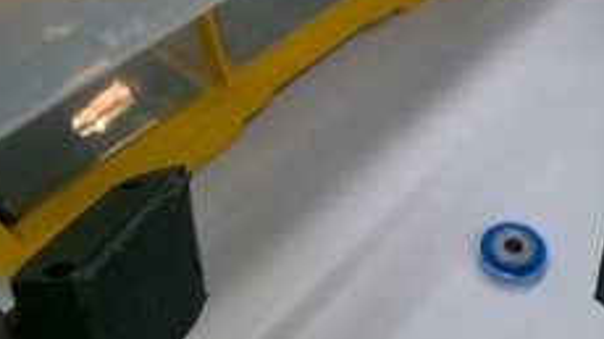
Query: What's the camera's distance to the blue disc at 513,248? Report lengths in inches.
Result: 10
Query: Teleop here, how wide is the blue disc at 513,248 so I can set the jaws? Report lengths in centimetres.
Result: 3
